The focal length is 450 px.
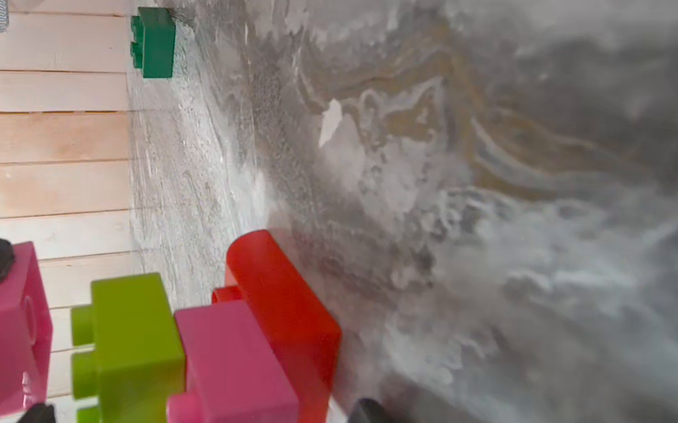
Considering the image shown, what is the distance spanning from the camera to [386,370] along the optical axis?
0.338 feet

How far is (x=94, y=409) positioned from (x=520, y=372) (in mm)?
82

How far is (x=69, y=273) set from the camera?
0.594 m

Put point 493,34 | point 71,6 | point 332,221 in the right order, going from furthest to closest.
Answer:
point 71,6
point 332,221
point 493,34

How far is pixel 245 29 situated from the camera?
15.5 centimetres

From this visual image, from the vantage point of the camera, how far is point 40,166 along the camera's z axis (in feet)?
1.719

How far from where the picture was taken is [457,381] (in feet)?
0.286

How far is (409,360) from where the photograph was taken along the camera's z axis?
3.82 inches

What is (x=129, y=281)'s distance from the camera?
4.32 inches

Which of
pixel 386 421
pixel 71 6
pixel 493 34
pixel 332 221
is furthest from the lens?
pixel 71 6

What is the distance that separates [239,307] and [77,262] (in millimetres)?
601

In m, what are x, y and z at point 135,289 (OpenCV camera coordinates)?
(-0.051, 0.019, 0.108)

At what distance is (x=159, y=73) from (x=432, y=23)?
0.220 m

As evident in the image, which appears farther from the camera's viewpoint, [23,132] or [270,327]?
[23,132]

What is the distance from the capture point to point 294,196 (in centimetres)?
13.4

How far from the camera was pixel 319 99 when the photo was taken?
11.6 cm

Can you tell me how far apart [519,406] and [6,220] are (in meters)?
0.647

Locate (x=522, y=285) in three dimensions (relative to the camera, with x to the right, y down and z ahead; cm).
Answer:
(2.4, 0.9, 7.4)

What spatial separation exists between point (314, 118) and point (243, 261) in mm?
45

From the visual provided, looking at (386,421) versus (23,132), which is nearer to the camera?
(386,421)

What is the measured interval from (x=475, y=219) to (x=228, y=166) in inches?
4.92

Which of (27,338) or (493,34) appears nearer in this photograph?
(493,34)

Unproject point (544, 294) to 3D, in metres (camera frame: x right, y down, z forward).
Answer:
(0.025, 0.010, 0.072)
